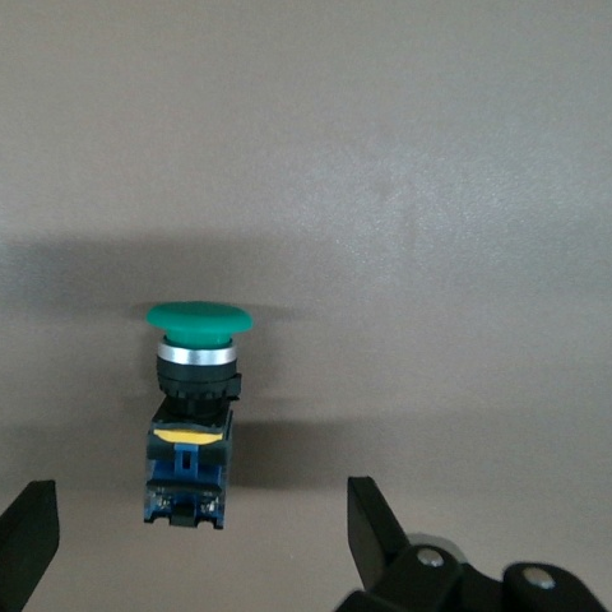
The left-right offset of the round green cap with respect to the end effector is 4 millimetres left.
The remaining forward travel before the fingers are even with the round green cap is 11 millimetres.
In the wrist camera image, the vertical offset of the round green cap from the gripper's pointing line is 53 millimetres up.
